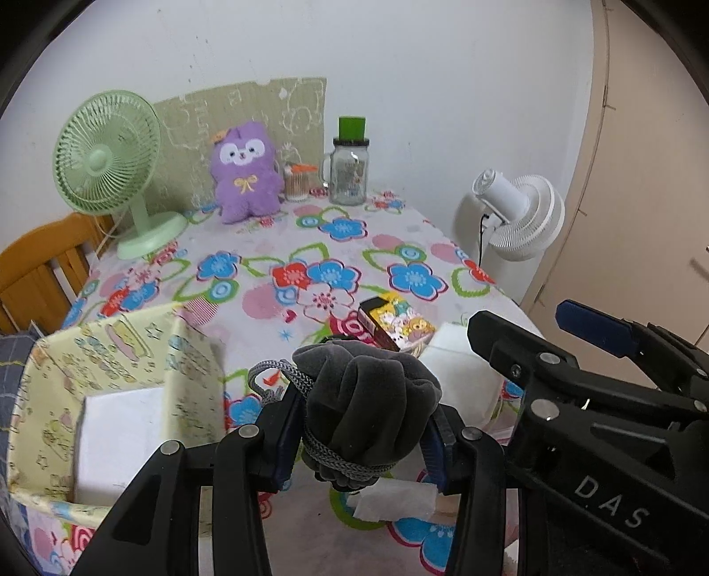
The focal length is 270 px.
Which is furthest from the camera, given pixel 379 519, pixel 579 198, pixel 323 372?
pixel 579 198

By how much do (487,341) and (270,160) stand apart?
1.727 ft

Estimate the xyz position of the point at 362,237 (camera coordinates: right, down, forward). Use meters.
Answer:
(0.009, -0.118, 0.437)

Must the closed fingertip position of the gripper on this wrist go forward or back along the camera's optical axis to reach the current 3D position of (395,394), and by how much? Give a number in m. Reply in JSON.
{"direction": "back", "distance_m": 0.049}

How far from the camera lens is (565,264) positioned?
967 millimetres

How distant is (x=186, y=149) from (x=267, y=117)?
19.6cm

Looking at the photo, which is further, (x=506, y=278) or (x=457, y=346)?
(x=506, y=278)

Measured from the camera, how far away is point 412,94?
514 millimetres

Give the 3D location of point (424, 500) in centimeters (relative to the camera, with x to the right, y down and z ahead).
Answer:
(4.7, 13.5, 15.4)

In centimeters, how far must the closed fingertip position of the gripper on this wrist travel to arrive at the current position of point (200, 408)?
10.7

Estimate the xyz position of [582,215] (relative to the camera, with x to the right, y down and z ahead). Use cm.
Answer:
(95.3, -39.8, 80.7)

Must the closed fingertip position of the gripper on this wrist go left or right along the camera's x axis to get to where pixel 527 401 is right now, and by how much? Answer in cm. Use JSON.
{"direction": "right", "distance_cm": 4.2}

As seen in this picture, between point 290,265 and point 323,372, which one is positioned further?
point 290,265

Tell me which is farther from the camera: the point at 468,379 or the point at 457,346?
the point at 457,346

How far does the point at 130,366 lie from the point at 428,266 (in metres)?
0.388

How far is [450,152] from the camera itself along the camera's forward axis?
2.158ft

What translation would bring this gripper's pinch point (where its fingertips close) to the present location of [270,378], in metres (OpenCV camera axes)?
(-0.080, 0.029, 0.110)

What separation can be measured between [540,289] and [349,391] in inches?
55.58

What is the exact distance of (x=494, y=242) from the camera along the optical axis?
27.88 inches

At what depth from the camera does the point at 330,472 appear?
0.294 feet

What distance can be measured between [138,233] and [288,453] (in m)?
0.568

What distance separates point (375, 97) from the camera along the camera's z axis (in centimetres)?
50.3

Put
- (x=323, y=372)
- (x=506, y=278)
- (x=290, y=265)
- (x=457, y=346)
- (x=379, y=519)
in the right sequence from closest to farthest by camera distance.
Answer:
(x=323, y=372)
(x=379, y=519)
(x=457, y=346)
(x=290, y=265)
(x=506, y=278)

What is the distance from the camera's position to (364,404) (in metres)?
0.081

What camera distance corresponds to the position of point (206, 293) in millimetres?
321

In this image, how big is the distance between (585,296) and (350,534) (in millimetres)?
1261

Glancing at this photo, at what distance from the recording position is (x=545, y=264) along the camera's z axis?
1.081 m
